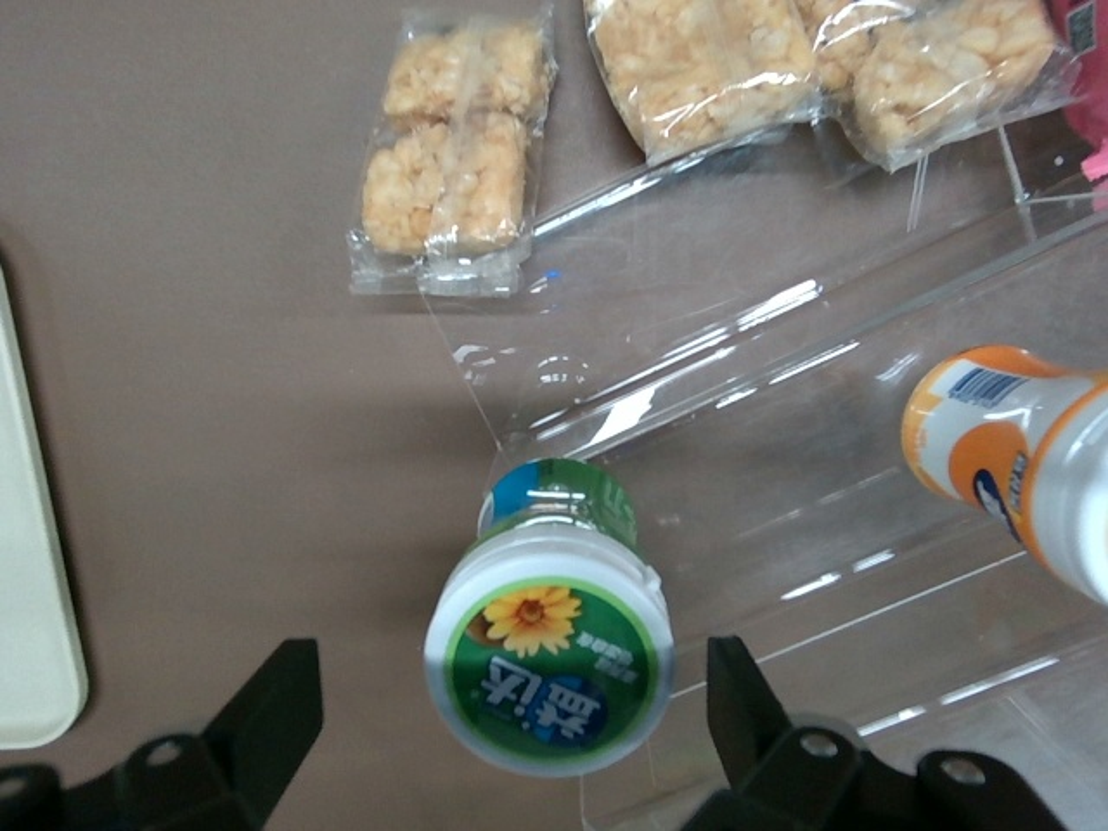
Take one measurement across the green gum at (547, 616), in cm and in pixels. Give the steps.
Real span: about 5.2 cm
Opposite edges: (452, 572), (672, 676)
Span in the image = sqrt((672 - 452)^2 + (676 - 572)^2) = 243 px
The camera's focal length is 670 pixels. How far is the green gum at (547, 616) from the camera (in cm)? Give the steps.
Distance from the camera = focal length * real span / span in the image = 670 * 5.2 / 243 = 14.3 cm
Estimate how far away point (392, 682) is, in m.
0.335
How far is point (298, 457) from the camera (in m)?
0.315
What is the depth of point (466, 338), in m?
0.301
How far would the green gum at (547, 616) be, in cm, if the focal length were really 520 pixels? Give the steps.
Distance from the camera = focal length * real span / span in the image = 520 * 5.2 / 243 = 11.1 cm
